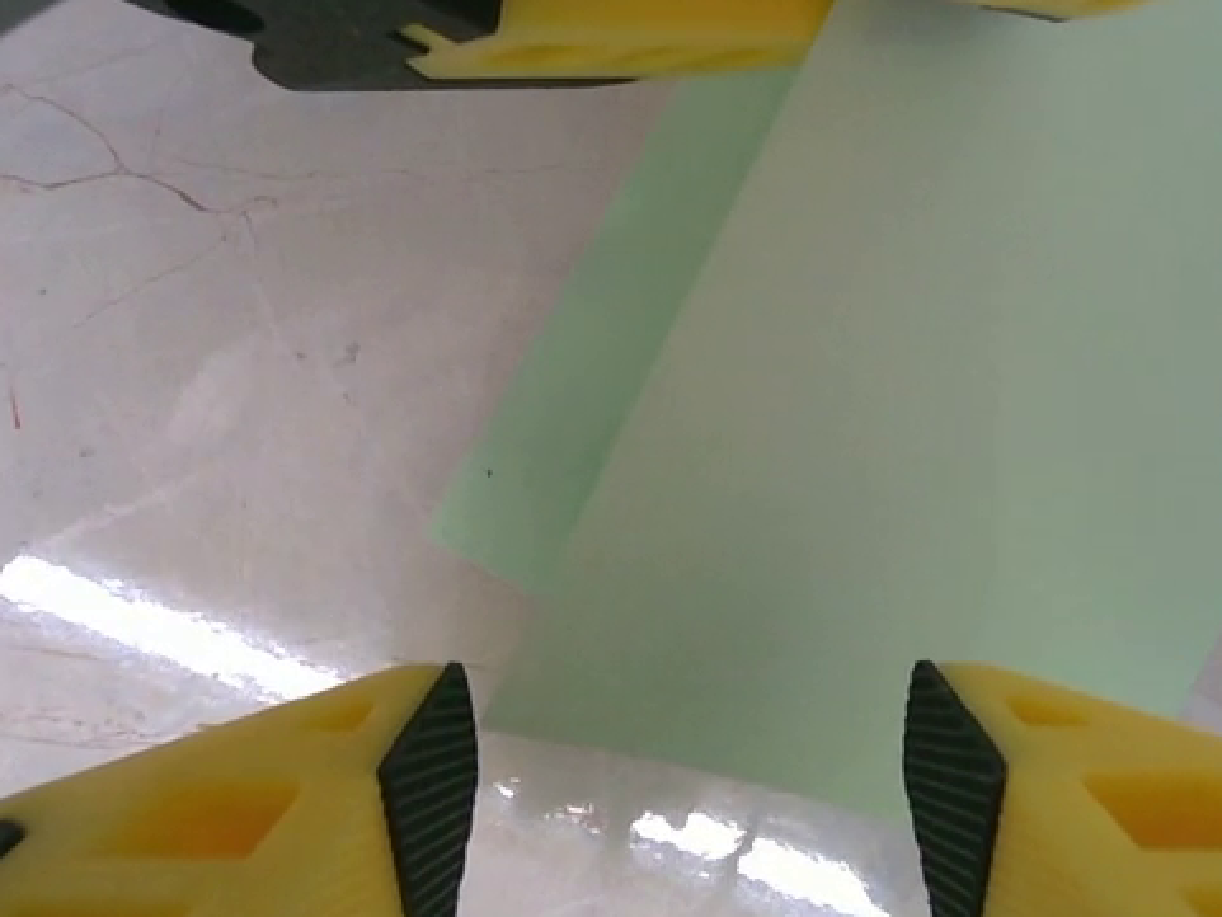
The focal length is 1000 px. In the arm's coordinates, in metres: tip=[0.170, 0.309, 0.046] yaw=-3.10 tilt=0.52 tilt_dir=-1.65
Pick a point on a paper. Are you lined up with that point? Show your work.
Paper: at (1037, 303)
Where the gripper would land: (670, 625)
Gap right in the image ≈ 0.050 m
Gap up in the image ≈ 0.041 m
Image right, in the arm's axes = (cos(yaw), sin(yaw)) = (cos(-3.10), sin(-3.10)) = (-0.999, -0.042)
Image up, in the arm's axes = (-sin(yaw), cos(yaw)) = (0.042, -0.999)
Move = gap right × image right + gap up × image up = 0.050 × (-0.999, -0.042) + 0.041 × (0.042, -0.999) = (-0.048, -0.043) m
New position = tip + move = (0.170, 0.309) + (-0.048, -0.043) = (0.122, 0.266) m
Distance to move = √((-0.048)² + (-0.043)²) = 0.064 m
Lined up (within 0.02 m)? 0.064 ≥ 0.02, so no
